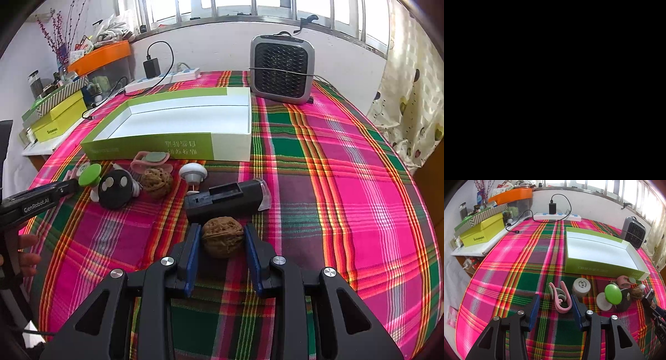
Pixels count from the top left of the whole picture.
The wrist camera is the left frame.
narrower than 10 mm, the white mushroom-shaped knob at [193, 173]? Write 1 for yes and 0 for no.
0
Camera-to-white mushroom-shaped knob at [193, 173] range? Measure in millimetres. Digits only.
147
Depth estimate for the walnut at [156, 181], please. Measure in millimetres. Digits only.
138
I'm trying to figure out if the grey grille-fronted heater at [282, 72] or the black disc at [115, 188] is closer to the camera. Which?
black disc
